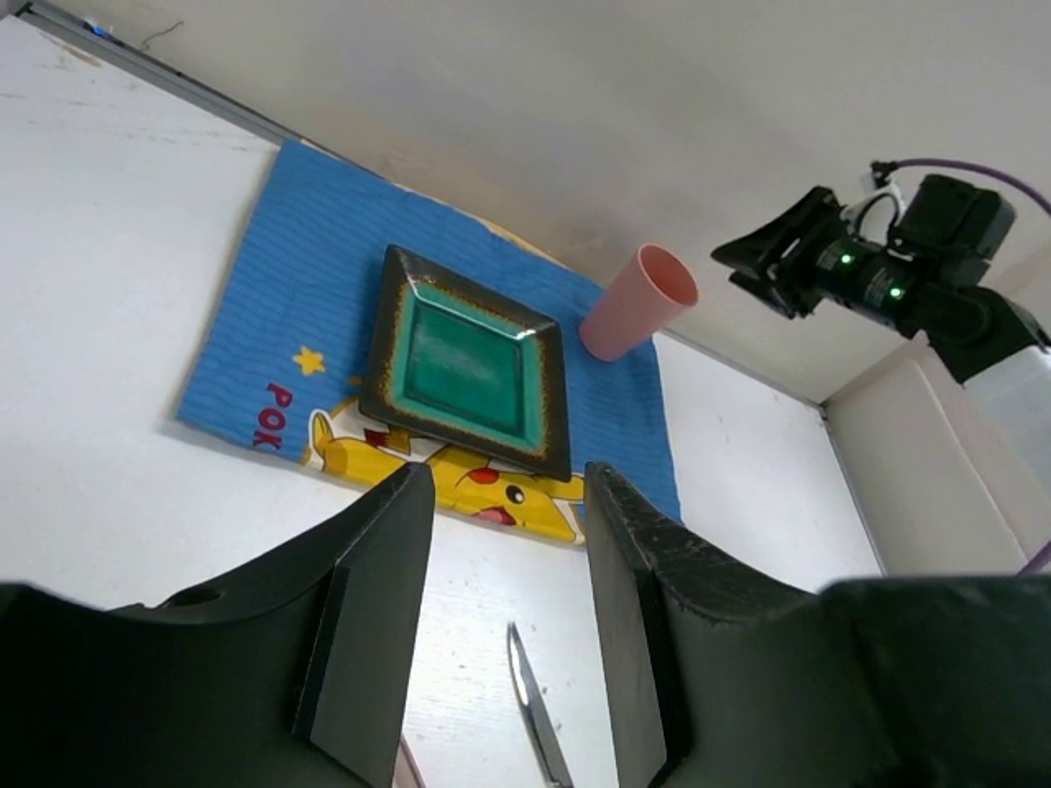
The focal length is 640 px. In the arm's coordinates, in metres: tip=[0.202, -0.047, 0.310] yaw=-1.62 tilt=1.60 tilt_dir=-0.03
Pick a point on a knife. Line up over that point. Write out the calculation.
Knife: at (531, 701)
Where the gripper would land: (219, 746)
Offset right in the image ≈ 0.203 m
Offset up in the image ≈ 0.055 m
Image right, in the arm's axes = (cos(yaw), sin(yaw)) = (cos(-1.62), sin(-1.62)) = (-0.049, -0.999)
Image up, in the arm's axes = (-sin(yaw), cos(yaw)) = (0.999, -0.049)
Move = offset right × image right + offset up × image up = 0.203 × (-0.049, -0.999) + 0.055 × (0.999, -0.049) = (0.045, -0.205) m
Goal = tip + move = (0.202, -0.047) + (0.045, -0.205) = (0.247, -0.252) m
Distance to move = √(0.045² + (-0.205)²) = 0.210 m
Already lined up (within 0.02 m)? 0.210 ≥ 0.02, so no
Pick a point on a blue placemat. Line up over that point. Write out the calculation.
Blue placemat: at (283, 360)
Where the gripper would land: (219, 746)
Offset right in the image ≈ -0.035 m (measured parallel to the ground, though from here the point appears right of the landing spot)
Offset up in the image ≈ 0.268 m
Image right, in the arm's axes = (cos(yaw), sin(yaw)) = (cos(-1.62), sin(-1.62)) = (-0.049, -0.999)
Image up, in the arm's axes = (-sin(yaw), cos(yaw)) = (0.999, -0.049)
Move = offset right × image right + offset up × image up = -0.035 × (-0.049, -0.999) + 0.268 × (0.999, -0.049) = (0.269, 0.022) m
Goal = tip + move = (0.202, -0.047) + (0.269, 0.022) = (0.471, -0.025) m
Distance to move = √(0.269² + 0.022²) = 0.270 m
Already lined up (within 0.02 m)? 0.270 ≥ 0.02, so no
